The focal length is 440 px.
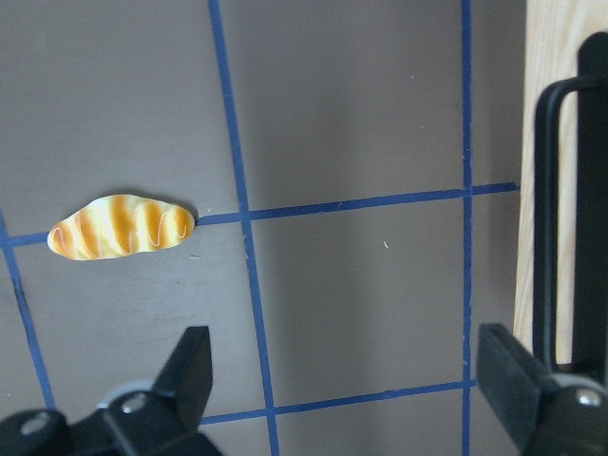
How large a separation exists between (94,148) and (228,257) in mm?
168

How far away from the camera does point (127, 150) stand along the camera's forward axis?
0.431 metres

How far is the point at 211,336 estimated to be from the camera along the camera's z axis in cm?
49.2

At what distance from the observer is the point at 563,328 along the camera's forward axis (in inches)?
11.78

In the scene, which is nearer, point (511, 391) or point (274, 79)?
point (511, 391)

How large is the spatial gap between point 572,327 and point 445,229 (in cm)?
20.6

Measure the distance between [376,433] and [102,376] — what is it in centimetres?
33.0

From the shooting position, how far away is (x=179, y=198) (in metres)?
0.448

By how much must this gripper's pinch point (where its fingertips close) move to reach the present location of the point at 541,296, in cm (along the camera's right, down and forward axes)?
(12.7, 0.4, 10.8)

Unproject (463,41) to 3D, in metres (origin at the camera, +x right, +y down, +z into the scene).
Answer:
(0.149, -0.182, 0.436)

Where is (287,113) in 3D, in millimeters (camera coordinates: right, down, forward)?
(-24, -111, 438)

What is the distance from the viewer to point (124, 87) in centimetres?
41.6

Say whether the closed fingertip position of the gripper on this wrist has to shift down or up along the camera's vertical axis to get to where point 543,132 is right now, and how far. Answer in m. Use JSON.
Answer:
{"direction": "up", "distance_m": 0.091}

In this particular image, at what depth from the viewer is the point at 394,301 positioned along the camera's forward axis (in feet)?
1.652

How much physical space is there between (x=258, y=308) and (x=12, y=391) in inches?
11.24

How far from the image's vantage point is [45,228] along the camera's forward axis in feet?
1.451

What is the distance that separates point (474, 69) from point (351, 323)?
0.980 feet

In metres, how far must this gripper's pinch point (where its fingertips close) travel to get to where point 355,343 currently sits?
0.369

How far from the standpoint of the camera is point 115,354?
0.486 m

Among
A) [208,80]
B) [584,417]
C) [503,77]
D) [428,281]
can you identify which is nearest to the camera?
[584,417]

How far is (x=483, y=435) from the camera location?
0.567 metres

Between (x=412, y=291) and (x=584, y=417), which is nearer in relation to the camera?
(x=584, y=417)

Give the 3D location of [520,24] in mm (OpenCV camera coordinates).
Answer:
(206, -200, 438)

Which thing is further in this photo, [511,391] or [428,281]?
[428,281]

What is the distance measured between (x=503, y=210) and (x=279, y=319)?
274 mm

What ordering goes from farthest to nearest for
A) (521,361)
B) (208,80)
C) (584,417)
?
(208,80) → (521,361) → (584,417)

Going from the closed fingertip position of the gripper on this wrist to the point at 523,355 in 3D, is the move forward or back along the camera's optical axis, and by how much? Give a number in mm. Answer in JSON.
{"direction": "back", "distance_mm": 40}
